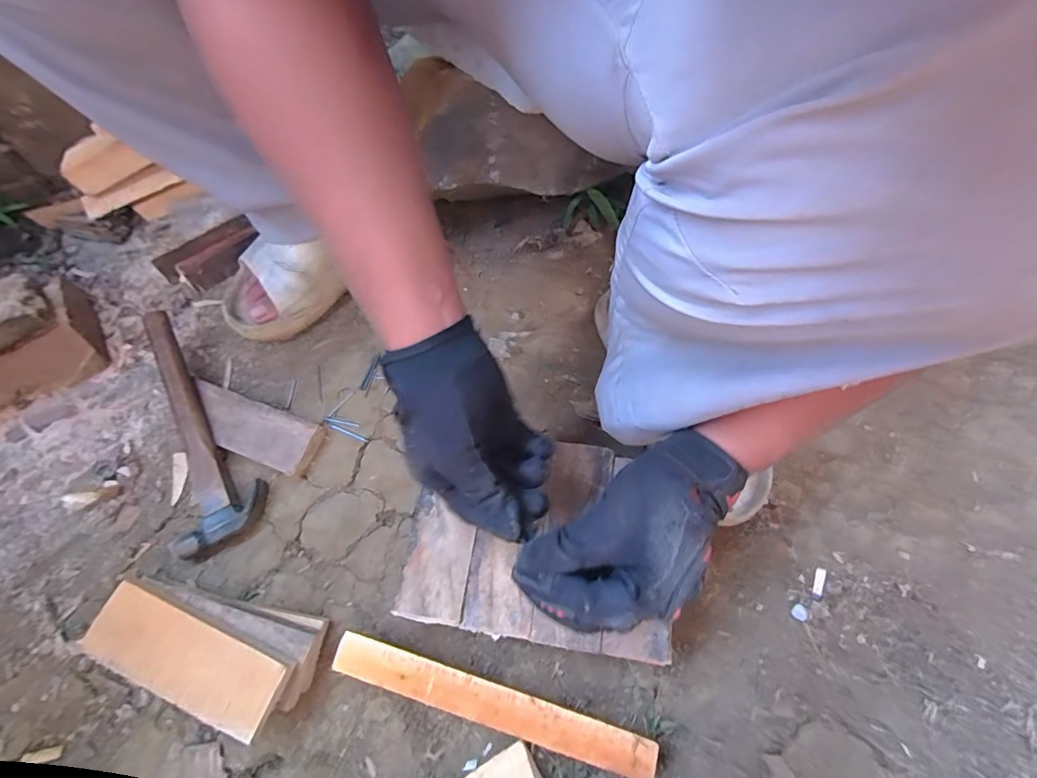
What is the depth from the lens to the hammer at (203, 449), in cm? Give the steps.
Edge pixels: (161, 310), (192, 559)
Real size across the view ≈ 27.2 cm
Apparent size = √((192 − 161)² + (559 − 310)²) = 251 px
Focal length ≈ 490 px
Distance = focal length × real size ÷ apparent size = 490 × 27.2 ÷ 251 = 53.1 cm
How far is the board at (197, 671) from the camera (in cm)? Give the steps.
Edge pixels: (98, 612), (273, 710)
Real size across the view ≈ 16.7 cm
Apparent size = √((273 − 98)² + (710 − 612)²) = 201 px
Distance = focal length × real size ÷ apparent size = 490 × 16.7 ÷ 201 = 40.7 cm
